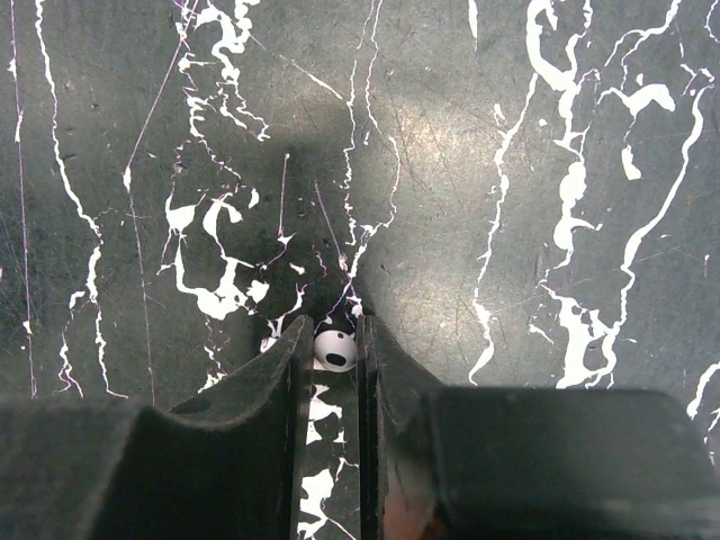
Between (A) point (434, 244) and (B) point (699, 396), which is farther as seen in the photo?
(B) point (699, 396)

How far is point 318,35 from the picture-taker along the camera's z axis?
13.0 cm

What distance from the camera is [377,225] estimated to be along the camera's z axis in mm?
145

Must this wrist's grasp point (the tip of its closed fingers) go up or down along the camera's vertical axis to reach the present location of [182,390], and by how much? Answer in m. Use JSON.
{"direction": "down", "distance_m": 0.025}

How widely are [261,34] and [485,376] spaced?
13.5 centimetres

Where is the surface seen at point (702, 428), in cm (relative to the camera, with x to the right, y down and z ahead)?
(13.4, 6.0, 17.2)

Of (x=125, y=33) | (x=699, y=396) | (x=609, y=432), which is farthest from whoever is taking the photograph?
(x=699, y=396)

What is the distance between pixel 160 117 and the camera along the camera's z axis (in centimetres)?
13.3

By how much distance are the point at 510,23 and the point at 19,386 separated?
202 millimetres

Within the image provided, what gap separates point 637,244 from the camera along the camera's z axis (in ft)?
0.496

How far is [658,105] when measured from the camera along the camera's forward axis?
139mm

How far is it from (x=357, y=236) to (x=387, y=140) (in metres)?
0.032

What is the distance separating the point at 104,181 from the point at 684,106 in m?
0.185

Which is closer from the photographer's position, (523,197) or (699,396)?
(523,197)

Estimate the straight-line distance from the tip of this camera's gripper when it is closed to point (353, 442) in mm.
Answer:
50

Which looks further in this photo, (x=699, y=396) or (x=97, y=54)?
(x=699, y=396)

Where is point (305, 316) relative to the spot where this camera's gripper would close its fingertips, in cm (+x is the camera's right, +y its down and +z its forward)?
(-1.0, -0.3, -0.7)

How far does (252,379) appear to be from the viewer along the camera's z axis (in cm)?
8.8

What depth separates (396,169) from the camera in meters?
0.141

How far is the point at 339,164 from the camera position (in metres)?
0.140

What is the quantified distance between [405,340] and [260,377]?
76 millimetres

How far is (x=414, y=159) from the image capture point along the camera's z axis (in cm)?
14.0

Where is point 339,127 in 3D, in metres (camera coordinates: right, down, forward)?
(-0.007, -0.045, 0.137)

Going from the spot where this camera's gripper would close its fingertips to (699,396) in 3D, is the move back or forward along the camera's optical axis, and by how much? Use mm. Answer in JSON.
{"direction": "forward", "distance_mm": 19}

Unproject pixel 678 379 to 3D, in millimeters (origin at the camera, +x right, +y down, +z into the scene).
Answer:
(120, 40, 166)

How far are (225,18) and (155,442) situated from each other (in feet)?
0.426

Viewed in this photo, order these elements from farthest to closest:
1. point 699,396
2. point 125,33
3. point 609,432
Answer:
1. point 699,396
2. point 125,33
3. point 609,432
